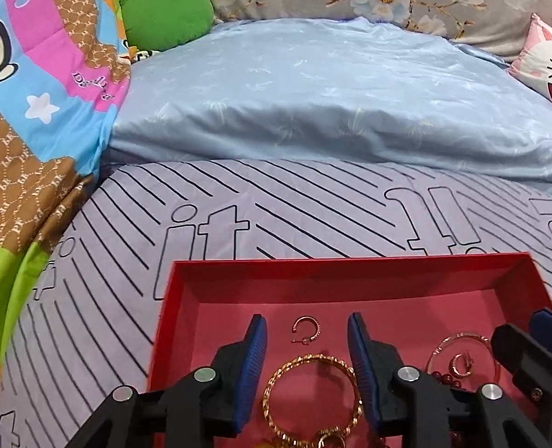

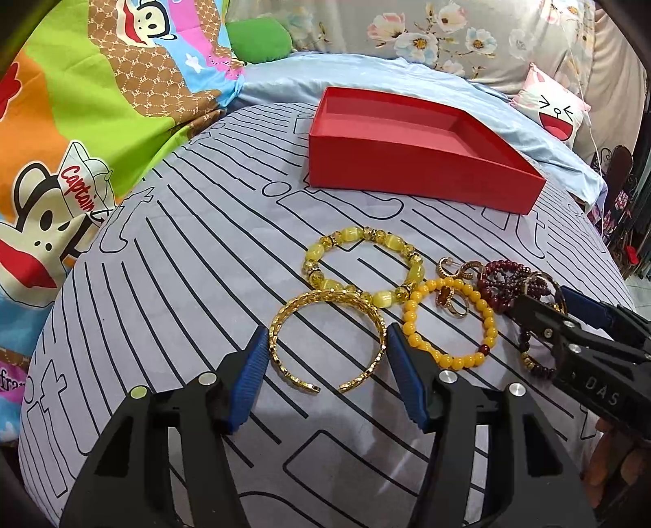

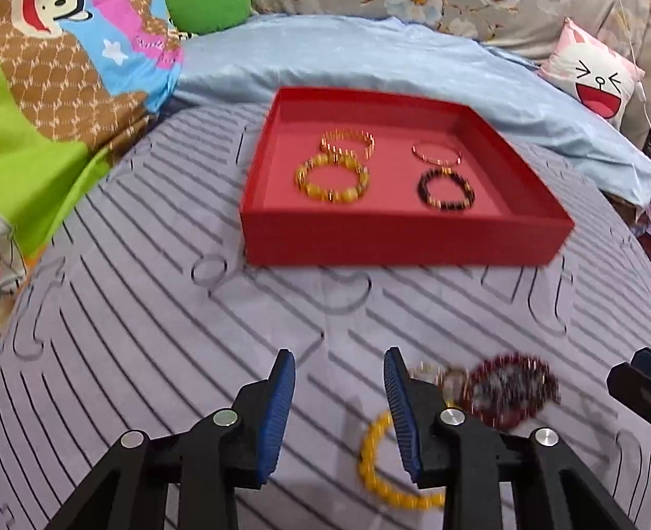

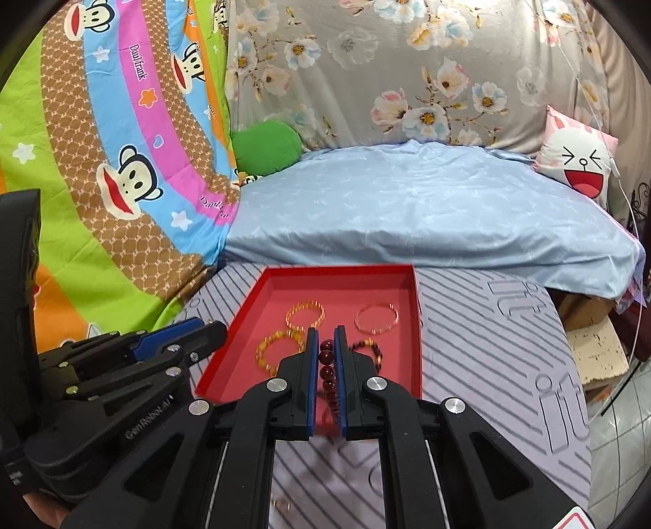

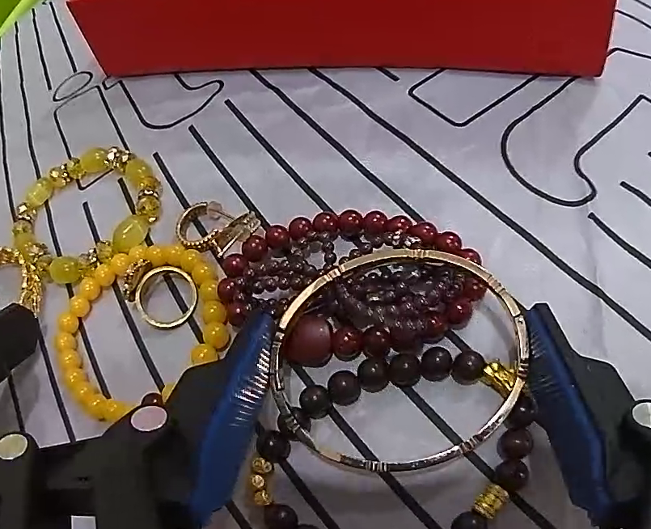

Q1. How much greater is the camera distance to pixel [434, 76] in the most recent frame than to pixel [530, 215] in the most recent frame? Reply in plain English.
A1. My estimate is 4.0 centimeters.

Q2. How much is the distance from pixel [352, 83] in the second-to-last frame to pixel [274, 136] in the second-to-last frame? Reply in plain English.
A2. I'd say 44.0 centimeters.

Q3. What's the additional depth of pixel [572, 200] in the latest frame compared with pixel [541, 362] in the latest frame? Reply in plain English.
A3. About 4.3 centimeters further away.

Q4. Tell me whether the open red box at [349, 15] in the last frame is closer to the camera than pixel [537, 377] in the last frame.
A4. nope

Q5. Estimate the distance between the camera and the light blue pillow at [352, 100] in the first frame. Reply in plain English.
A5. I'd say 34.2 centimeters.

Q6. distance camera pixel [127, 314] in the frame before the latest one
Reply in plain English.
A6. Estimated at 38.3 centimeters.

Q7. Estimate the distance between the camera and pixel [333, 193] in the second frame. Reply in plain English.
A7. Depth: 20.9 centimeters.

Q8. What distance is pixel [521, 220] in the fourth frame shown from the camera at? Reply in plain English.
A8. Around 43.5 centimeters.

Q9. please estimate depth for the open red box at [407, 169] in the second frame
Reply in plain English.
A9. Depth: 18.9 centimeters.

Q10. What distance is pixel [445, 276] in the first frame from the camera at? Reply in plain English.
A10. Looks like 16.1 centimeters.

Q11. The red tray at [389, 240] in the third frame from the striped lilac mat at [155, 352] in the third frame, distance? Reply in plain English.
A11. Roughly 15.9 centimeters.

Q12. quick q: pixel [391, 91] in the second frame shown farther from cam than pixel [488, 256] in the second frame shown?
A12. yep

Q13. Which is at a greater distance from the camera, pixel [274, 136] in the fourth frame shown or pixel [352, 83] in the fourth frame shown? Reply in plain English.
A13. Pixel [274, 136] in the fourth frame shown is more distant.

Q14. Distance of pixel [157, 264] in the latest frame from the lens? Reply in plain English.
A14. 16.1 centimeters from the camera.

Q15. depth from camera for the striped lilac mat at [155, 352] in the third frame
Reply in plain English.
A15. The depth is 16.7 centimeters.

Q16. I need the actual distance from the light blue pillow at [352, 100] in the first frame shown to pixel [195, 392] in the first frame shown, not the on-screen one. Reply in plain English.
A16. Around 36.8 centimeters, point to point.

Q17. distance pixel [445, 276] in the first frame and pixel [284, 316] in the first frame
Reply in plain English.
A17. My estimate is 11.2 centimeters.

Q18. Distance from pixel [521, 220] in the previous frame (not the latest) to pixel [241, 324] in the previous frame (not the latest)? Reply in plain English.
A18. 59.8 centimeters

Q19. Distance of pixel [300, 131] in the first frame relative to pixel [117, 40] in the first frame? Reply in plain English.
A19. 58.2 centimeters

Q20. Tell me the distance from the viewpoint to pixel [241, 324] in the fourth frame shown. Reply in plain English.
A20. Estimated at 34.1 centimeters.

